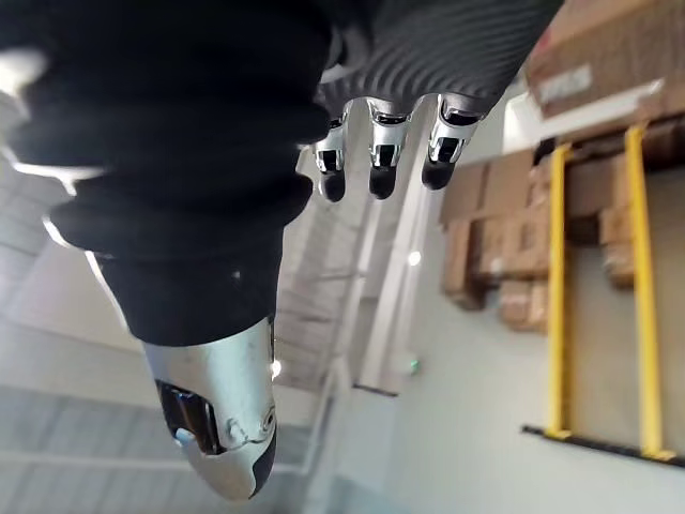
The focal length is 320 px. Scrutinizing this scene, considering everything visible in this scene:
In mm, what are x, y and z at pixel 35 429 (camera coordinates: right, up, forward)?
(-1480, -793, 1586)

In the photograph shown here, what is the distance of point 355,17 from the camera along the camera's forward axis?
0.190 ft

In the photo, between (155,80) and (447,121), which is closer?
(155,80)

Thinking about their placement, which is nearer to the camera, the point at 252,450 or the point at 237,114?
the point at 237,114

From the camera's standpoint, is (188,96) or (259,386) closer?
(188,96)

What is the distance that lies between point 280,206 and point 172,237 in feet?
0.073

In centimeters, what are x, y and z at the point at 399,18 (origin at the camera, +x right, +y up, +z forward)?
(1.2, 4.7, 6.1)

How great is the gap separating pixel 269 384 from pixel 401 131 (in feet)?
0.445

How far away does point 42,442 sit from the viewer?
1.601 meters

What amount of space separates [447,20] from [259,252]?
2.42 inches

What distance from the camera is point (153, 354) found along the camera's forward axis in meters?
0.081

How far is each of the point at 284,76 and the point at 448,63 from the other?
56mm

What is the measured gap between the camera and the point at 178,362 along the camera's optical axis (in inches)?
3.19

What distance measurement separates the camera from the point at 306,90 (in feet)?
0.202

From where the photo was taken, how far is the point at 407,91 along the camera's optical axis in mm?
102

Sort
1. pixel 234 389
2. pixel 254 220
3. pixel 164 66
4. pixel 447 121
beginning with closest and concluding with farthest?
1. pixel 164 66
2. pixel 254 220
3. pixel 234 389
4. pixel 447 121

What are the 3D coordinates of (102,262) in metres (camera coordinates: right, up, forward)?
(-0.049, 0.001, 0.068)

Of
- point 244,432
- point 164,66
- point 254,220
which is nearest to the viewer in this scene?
point 164,66

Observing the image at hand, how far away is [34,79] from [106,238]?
0.026 meters

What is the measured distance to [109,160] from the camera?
5.3 cm

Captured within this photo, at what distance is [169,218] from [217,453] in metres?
0.102

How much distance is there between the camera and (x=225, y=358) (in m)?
0.083

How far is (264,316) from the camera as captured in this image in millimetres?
89
